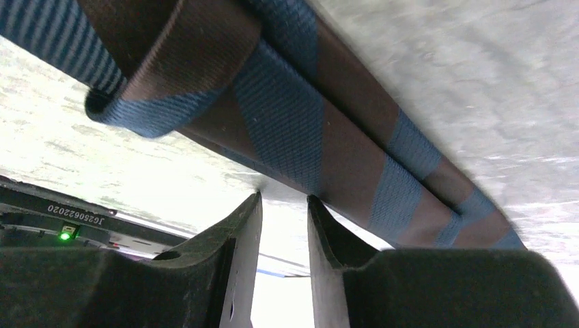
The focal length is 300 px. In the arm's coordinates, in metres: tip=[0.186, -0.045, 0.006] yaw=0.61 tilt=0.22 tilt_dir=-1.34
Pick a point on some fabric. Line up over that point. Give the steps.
Fabric: pixel (234, 72)
Going straight down, the gripper lands at: (283, 196)
Gap right in the image: about -0.007 m
Gap up in the image: about 0.094 m
Image right, in the arm's axes = (cos(yaw), sin(yaw)) = (cos(0.61), sin(0.61)) = (0.820, 0.573)
Image up, in the arm's axes = (-sin(yaw), cos(yaw)) = (-0.573, 0.820)
Move = gap right * image right + gap up * image up = -0.007 * (0.820, 0.573) + 0.094 * (-0.573, 0.820) = (-0.060, 0.073) m
Goal = tip + move = (0.186, -0.045) + (-0.060, 0.073) = (0.126, 0.028) m
Distance to move = sqrt((-0.060)^2 + 0.073^2) = 0.094 m
Lined up before the move (within 0.02 m)? 0.094 >= 0.02, so no
